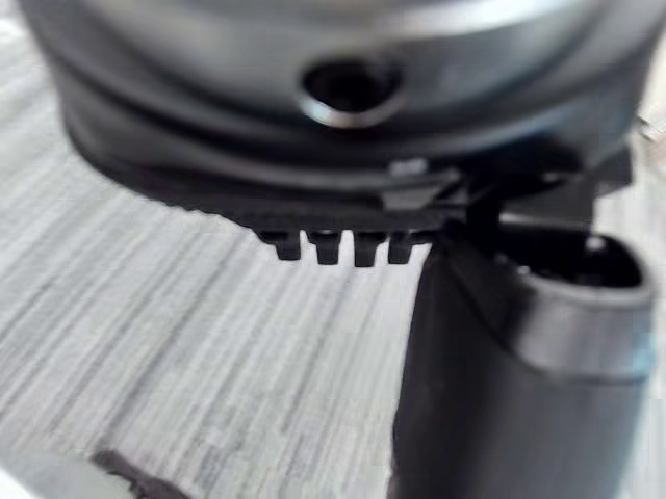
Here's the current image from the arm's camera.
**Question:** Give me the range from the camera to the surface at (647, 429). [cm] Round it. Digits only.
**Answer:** 75

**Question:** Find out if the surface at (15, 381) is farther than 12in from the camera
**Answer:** Yep.

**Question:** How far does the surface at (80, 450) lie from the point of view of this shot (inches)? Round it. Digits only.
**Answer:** 17

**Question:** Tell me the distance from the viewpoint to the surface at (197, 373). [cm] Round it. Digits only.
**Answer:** 50

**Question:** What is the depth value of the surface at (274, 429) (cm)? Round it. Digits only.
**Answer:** 51

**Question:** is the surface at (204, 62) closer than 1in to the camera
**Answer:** Nope.

